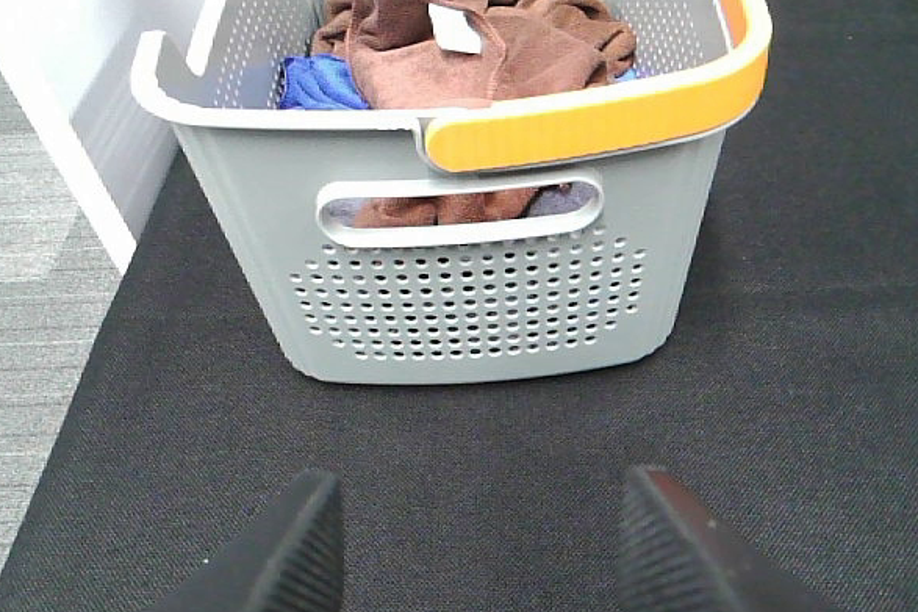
> Move the jaws to point at the reddish-brown towel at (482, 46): how far each way, in centimeters? Number only. Use signs: + is right and up.
0.9, 6.2
> so is the blue cloth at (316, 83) left of the tool tip or what
Yes.
> What side-to-side motion aligns the claw with the grey perforated basket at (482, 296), in centimeters? Number only. Count right as positive.
0.6
> gripper pushed 80 cm where it points... still short of the reddish-brown towel?
No.
> How far ahead of the fingertips is the grey perforated basket, measured along the gripper's pointing direction, in centimeters? Number only.
25.2
> How should the TCP move vertically in its camera image, up or down, to point straight at the blue cloth?
up
